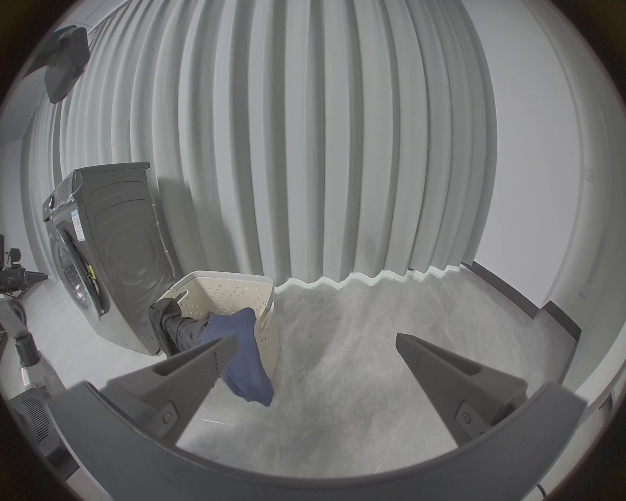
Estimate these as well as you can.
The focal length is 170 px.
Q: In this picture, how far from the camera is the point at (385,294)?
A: 98.7 cm.
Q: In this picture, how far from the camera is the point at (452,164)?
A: 83.5 cm.
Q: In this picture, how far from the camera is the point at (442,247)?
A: 108.3 cm.
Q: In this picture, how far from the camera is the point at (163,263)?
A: 69.4 cm.
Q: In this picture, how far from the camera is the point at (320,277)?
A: 112.2 cm.
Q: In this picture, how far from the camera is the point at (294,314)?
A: 86.3 cm.
